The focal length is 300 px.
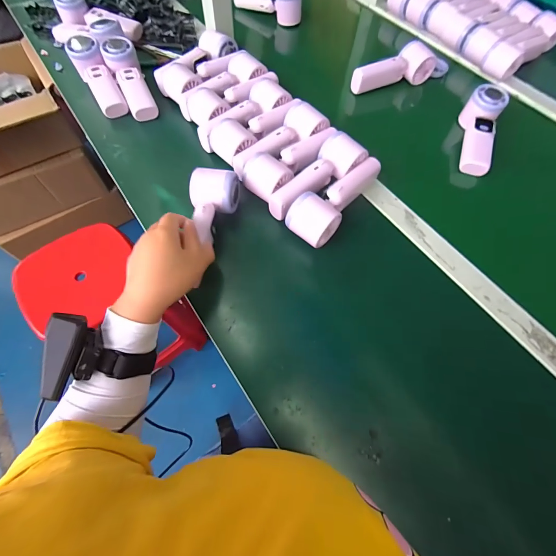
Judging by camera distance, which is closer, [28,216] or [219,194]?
[219,194]

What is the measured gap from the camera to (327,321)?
86.8 centimetres

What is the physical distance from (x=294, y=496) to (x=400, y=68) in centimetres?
70.0

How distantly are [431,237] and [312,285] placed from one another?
469 mm

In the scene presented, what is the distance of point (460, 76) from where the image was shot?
657 millimetres

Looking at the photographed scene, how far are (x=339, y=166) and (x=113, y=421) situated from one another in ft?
1.355

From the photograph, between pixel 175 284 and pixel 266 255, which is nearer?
pixel 175 284

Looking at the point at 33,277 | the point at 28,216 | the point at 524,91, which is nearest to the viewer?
the point at 524,91

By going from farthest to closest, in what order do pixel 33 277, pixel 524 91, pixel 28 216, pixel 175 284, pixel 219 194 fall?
1. pixel 28 216
2. pixel 33 277
3. pixel 524 91
4. pixel 219 194
5. pixel 175 284

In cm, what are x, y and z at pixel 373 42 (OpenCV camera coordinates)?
(25.6, -63.1, 79.9)

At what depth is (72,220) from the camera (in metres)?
1.151

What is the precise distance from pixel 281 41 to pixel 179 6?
250 millimetres

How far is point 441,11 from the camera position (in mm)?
641

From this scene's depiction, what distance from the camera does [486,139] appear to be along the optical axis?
0.481 m

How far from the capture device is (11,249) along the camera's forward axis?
1.056 metres

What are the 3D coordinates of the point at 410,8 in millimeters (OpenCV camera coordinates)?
(303, -614, 680)

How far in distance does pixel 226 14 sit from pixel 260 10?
19.2 cm

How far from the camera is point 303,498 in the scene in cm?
20.2

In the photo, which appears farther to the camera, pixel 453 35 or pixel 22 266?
pixel 22 266

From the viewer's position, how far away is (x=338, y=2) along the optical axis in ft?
3.361

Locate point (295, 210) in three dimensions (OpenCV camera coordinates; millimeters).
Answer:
(22, -86, 380)

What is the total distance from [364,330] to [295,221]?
1.763ft

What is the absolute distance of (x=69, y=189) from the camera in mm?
1067
